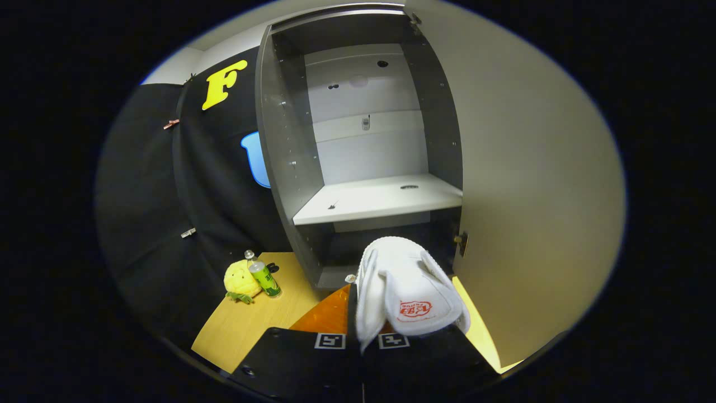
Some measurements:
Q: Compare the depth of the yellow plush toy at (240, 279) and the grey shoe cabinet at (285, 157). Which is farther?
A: The yellow plush toy is further.
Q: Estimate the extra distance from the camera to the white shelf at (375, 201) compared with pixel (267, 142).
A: 9.5 cm behind.
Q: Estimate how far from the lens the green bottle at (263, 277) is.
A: Somewhere near 44.6 cm.
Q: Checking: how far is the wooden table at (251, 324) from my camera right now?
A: Maybe 35.7 cm.
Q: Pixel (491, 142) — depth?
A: It's roughly 19.0 cm from the lens.
